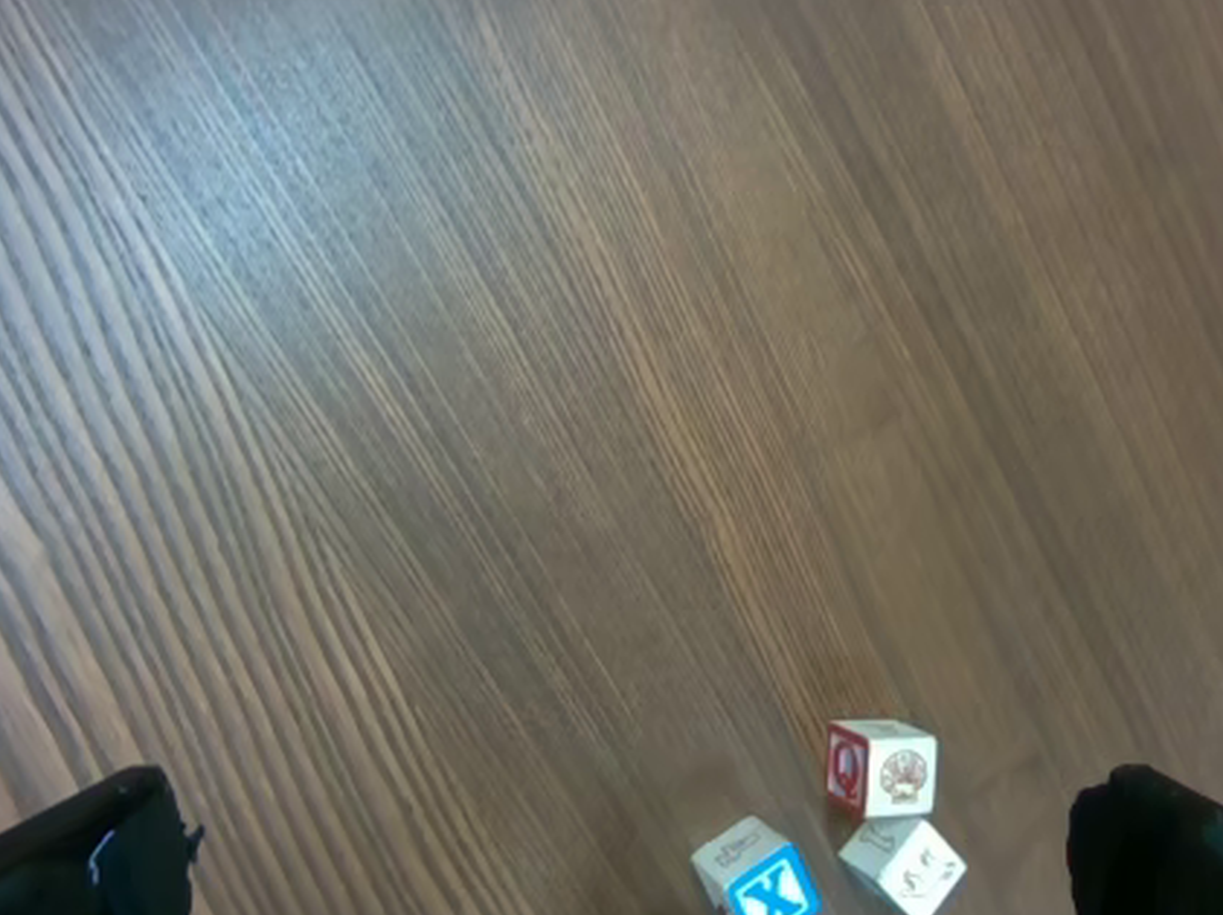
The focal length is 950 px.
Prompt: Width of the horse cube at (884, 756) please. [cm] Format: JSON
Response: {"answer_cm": 3.9}

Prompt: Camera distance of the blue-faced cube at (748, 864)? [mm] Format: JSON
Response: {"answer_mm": 335}

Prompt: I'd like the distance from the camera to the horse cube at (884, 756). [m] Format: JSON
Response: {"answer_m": 0.350}

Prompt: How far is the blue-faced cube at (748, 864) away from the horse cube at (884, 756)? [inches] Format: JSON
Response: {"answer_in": 2.5}

